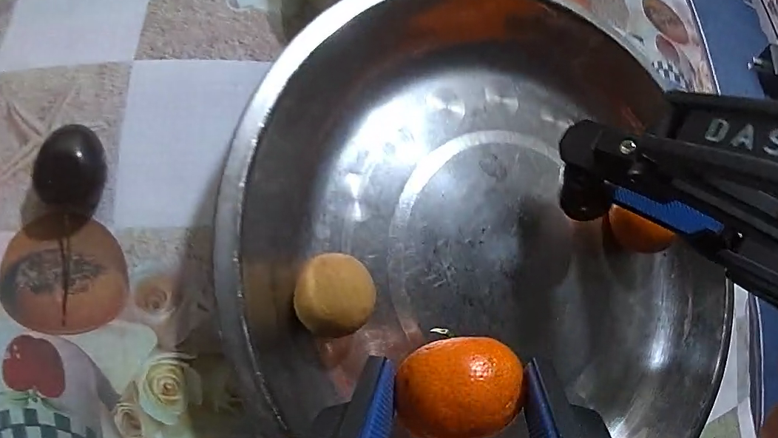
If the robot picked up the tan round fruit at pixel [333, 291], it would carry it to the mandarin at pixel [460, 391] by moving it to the right in the frame.
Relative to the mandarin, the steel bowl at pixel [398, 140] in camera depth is farther.
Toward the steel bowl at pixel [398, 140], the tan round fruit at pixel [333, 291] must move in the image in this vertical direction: up.
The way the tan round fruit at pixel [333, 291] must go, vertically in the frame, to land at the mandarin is down.
